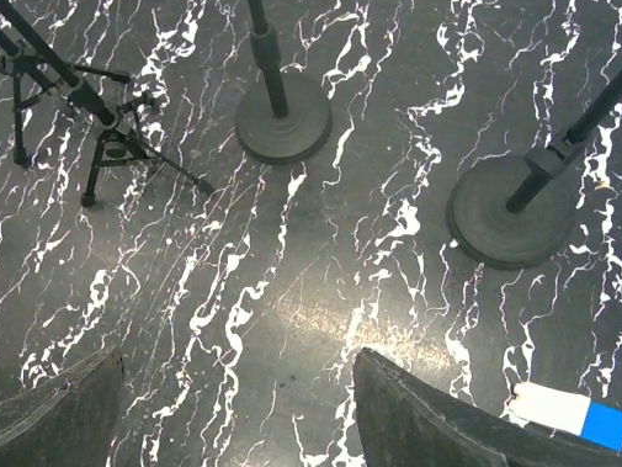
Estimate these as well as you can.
Along the approach direction, how far must the gripper still advance to reach the black holder located at (x=282, y=117) (cm)?
about 41.4cm

How big is the sideways gap from the hand to the tripod located at (x=121, y=147), and which way (cm)?
left: 13.2cm

Please report the left/right offset of the black holder located at (x=282, y=117) from the gripper. (Unit: cm)
right: 4.7cm

how much further forward from the fingertips to the tripod located at (x=121, y=147)
(Unit: cm)
about 39.0cm

